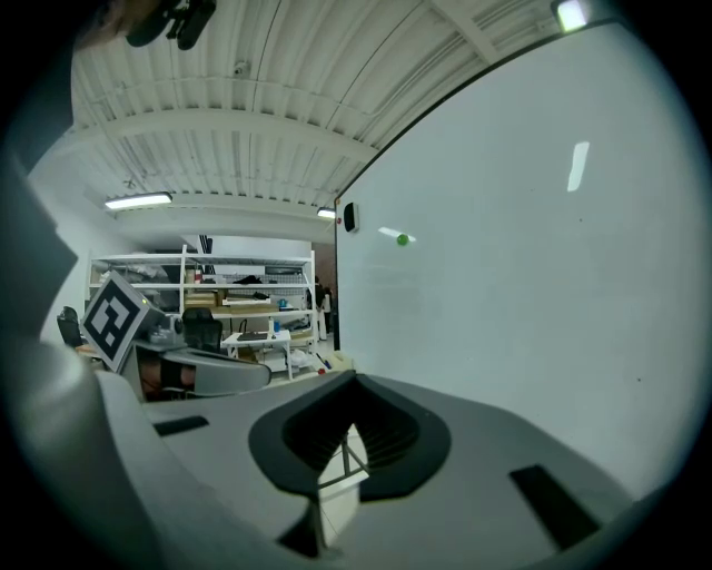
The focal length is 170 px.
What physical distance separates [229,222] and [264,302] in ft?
4.85

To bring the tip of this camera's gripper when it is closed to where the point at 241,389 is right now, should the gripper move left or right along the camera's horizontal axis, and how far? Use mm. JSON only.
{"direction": "left", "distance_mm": 95}

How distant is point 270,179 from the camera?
6.669 feet

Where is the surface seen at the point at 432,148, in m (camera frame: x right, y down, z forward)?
(0.193, -0.339, 0.338)

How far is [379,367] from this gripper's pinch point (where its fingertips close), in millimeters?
465

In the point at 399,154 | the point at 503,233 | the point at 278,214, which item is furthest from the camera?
the point at 278,214

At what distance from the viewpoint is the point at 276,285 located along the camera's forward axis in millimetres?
2358

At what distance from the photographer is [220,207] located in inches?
82.96

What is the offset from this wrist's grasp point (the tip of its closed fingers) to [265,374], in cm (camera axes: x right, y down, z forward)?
(-8.0, 3.5, 3.2)

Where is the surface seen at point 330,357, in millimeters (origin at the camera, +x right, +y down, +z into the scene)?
(-97, 295, 624)

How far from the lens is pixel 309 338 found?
2473 millimetres

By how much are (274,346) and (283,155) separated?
2725mm

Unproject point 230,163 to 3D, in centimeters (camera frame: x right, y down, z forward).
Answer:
(-156.8, -150.2, 155.6)

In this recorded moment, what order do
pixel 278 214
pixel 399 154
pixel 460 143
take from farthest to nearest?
1. pixel 278 214
2. pixel 399 154
3. pixel 460 143

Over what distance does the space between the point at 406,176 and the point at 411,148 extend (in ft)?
0.29

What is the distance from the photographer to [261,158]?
1.62 metres

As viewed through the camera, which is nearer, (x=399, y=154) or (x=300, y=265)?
(x=399, y=154)

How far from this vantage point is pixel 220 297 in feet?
6.54

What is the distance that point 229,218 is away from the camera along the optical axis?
2275 millimetres

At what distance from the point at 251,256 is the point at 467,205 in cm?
267.9

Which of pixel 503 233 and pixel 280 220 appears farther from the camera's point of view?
pixel 280 220

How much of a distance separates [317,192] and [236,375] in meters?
2.85

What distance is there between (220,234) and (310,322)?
7.197 ft

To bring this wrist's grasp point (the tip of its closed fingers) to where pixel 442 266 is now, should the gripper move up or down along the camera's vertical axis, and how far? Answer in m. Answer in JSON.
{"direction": "up", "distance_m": 0.088}

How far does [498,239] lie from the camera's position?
0.24 meters

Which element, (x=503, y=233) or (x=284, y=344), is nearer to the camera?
(x=503, y=233)

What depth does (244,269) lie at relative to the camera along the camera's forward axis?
9.215 feet
